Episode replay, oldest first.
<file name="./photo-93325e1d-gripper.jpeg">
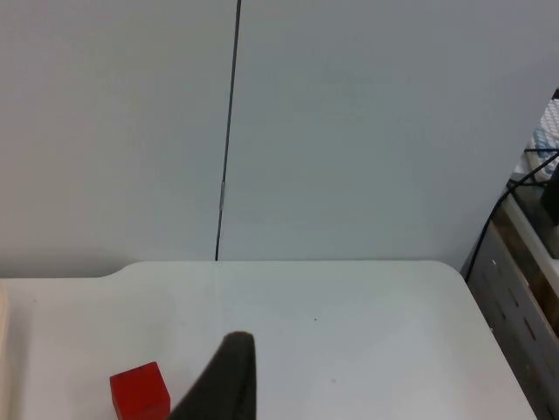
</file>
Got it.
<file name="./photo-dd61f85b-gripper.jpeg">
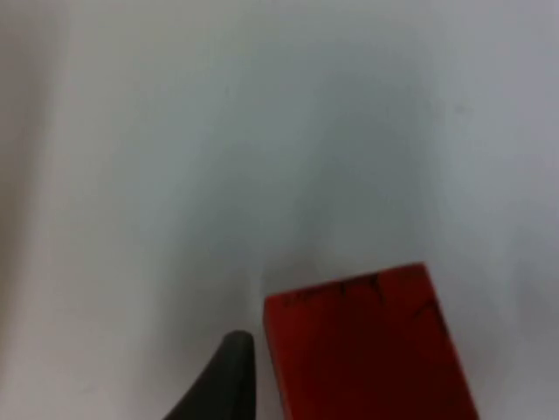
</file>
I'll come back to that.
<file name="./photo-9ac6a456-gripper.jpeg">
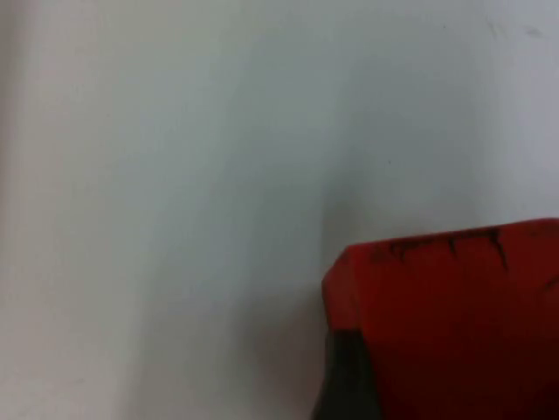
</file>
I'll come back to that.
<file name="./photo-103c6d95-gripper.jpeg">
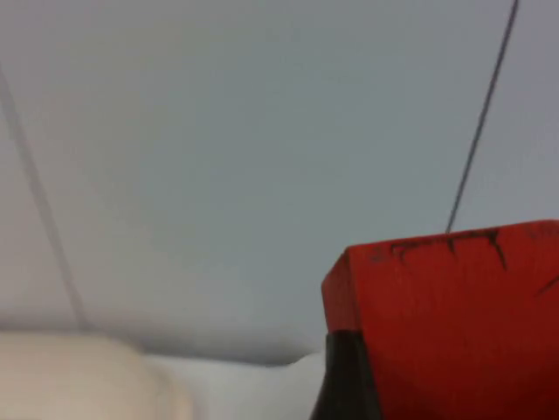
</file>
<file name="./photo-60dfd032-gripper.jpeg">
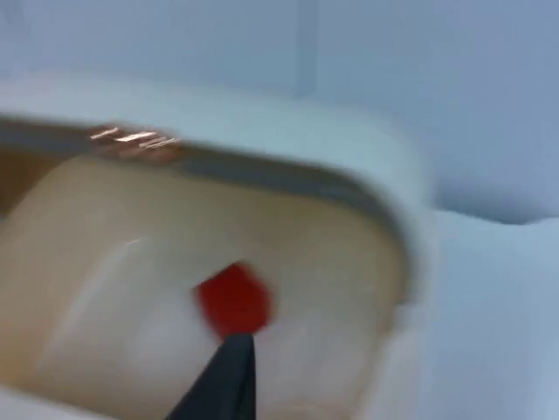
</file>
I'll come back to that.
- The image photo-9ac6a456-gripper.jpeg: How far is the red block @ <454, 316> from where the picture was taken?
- 4.1 inches
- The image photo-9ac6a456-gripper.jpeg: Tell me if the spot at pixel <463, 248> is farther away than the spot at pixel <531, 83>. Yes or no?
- No
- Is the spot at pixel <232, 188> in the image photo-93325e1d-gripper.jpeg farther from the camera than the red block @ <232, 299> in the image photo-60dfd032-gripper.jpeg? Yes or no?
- Yes
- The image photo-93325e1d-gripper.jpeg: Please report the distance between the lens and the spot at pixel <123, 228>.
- 27.4 inches
